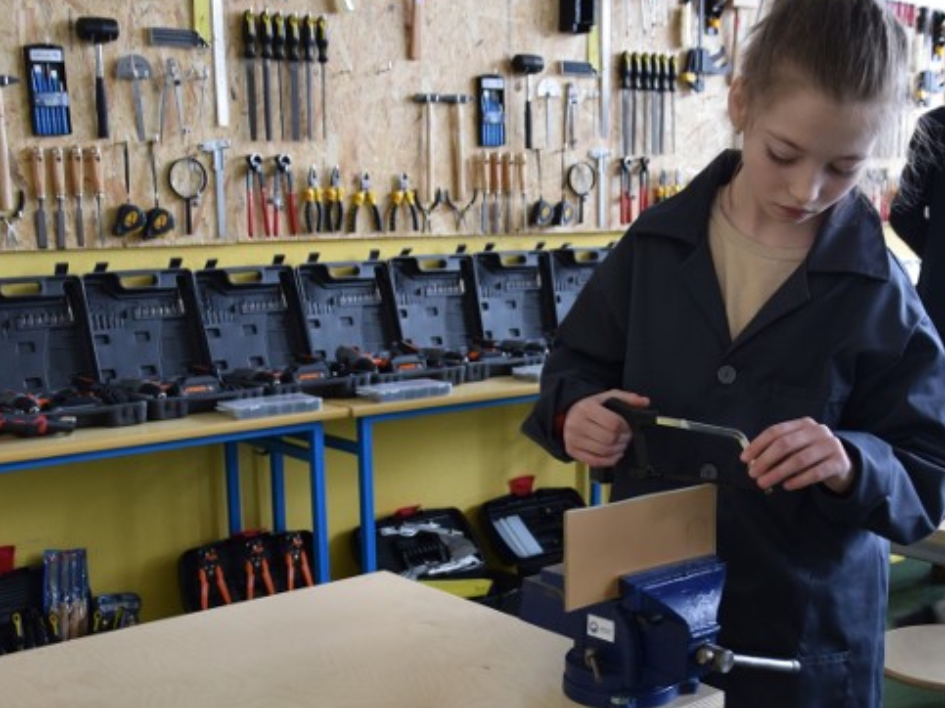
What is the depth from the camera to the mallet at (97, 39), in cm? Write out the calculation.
Opposite edges: (80, 16), (108, 137)
Physical size across the line of sight: about 30.6 cm
Apparent size = sqrt((108 - 80)^2 + (137 - 16)^2) = 124 px
Focal length: about 1300 px
Depth = focal length * physical size / apparent size = 1300 * 30.6 / 124 = 320.8 cm
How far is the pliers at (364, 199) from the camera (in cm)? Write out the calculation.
Opposite edges: (362, 173), (364, 233)
Physical size across the line of sight: about 17.3 cm
Apparent size = sqrt((364 - 362)^2 + (233 - 173)^2) = 60 px
Depth = focal length * physical size / apparent size = 1300 * 17.3 / 60 = 374.8 cm
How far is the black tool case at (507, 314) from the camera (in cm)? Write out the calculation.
Opposite edges: (504, 250), (521, 365)
Physical size across the line of sight: about 36.1 cm
Apparent size = sqrt((521 - 504)^2 + (365 - 250)^2) = 116 px
Depth = focal length * physical size / apparent size = 1300 * 36.1 / 116 = 404.6 cm
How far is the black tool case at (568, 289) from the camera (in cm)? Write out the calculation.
Opposite edges: (607, 247), (553, 328)
Physical size across the line of sight: about 31.6 cm
Apparent size = sqrt((607 - 553)^2 + (328 - 247)^2) = 97 px
Depth = focal length * physical size / apparent size = 1300 * 31.6 / 97 = 423.5 cm
